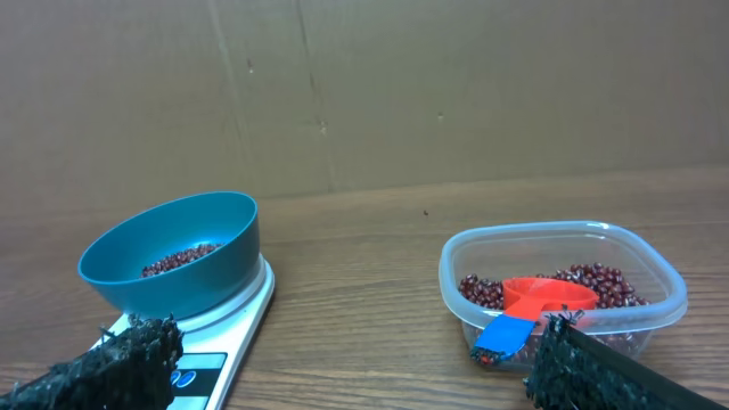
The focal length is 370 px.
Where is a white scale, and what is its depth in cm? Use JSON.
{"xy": [219, 330], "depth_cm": 34.2}
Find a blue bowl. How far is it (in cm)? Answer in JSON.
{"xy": [213, 216], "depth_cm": 44.0}
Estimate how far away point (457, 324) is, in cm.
33.6
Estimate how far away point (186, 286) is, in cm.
30.8
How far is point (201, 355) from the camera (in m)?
0.32
